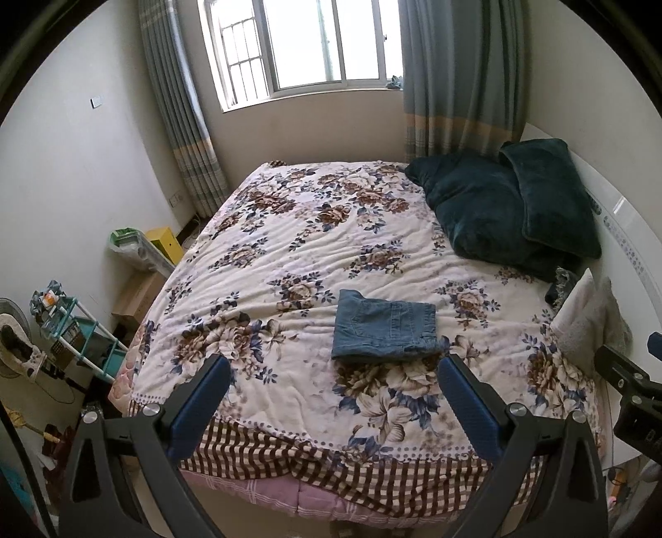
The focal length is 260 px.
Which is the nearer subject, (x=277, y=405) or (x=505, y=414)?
(x=505, y=414)

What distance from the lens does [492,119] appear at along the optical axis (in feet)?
3.97

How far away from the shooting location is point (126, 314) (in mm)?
1241

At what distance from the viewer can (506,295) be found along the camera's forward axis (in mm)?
777

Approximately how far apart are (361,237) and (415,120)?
1045mm

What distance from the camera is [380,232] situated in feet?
3.48

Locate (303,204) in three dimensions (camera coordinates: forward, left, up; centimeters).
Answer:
(127.5, 16.1, 39.6)

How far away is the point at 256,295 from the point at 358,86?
1652mm

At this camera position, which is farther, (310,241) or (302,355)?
(310,241)

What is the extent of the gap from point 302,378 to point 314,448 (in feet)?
0.69

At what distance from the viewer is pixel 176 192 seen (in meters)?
1.95

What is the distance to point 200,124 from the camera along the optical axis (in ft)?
5.15

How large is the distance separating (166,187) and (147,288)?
1029mm

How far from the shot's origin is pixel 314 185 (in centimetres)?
140.7

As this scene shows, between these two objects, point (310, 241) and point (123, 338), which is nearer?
point (310, 241)

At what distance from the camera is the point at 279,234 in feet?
3.68

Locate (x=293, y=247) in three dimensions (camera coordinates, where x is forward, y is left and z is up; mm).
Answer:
(1047, 167, 138)

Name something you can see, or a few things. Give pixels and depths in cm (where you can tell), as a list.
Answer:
- yellow box (165, 244): 159.2 cm
- curtained window (306, 45)
- floral bedspread (289, 231): 113.0 cm
- teal rack (78, 331)
